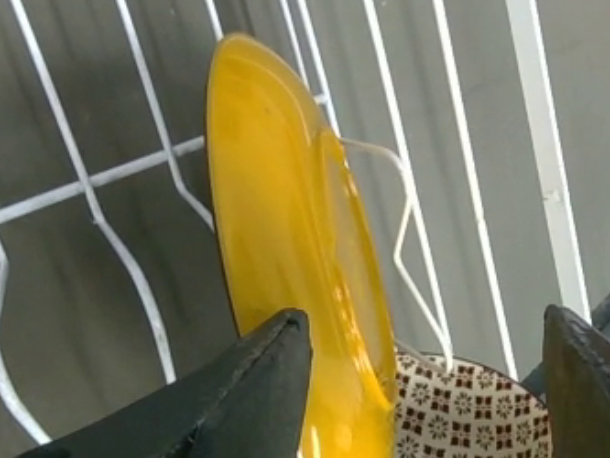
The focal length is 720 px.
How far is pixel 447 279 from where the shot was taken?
1.228 feet

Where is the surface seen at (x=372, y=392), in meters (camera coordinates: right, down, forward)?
(0.018, 0.042, 0.184)

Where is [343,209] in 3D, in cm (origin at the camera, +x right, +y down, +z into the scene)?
(1.1, -0.5, 20.2)

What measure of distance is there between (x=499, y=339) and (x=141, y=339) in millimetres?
223

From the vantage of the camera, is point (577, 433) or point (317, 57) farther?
point (317, 57)

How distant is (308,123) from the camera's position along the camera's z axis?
0.195m

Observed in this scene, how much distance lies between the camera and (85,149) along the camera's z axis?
251 millimetres

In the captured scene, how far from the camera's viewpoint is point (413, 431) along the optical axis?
0.292 metres

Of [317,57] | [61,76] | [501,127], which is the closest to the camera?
[61,76]

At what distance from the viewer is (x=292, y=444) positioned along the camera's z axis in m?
0.134

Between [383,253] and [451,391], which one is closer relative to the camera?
[451,391]

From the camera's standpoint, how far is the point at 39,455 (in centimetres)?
8.2

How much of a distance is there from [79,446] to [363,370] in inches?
4.08

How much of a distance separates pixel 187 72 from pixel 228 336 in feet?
0.334

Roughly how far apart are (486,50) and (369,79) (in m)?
0.094

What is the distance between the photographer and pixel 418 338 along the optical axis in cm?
36.2

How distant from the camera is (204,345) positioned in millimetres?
283

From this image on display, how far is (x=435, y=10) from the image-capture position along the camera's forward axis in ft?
1.175

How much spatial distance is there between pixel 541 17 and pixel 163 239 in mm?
280

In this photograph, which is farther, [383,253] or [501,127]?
[501,127]

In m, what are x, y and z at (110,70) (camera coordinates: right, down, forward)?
(-0.065, -0.054, 0.255)

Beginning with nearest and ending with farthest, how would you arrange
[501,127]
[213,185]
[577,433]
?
[577,433] → [213,185] → [501,127]
